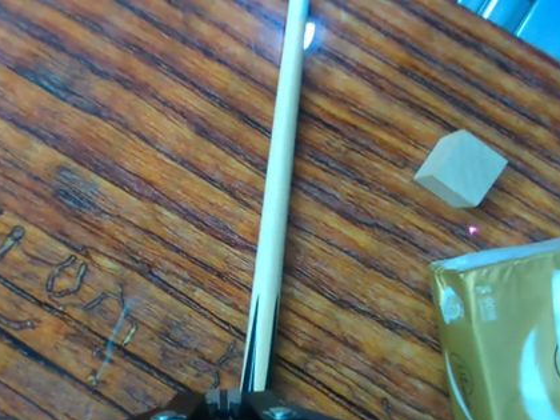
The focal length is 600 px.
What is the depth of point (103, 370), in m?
0.344
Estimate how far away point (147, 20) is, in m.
0.342
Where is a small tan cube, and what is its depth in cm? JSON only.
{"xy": [460, 171], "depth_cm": 32.3}
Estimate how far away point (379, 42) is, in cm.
34.9
